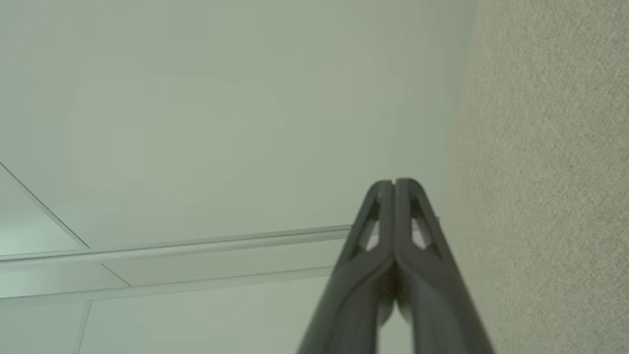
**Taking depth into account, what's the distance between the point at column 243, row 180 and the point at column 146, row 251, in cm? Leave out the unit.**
41.0

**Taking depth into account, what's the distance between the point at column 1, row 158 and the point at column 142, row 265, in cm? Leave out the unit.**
45.9

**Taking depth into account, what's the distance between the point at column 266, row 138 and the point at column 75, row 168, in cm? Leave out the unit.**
43.1

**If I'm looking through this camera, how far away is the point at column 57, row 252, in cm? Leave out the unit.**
130.3

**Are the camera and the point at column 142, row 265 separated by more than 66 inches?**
nope

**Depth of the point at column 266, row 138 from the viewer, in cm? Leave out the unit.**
98.3

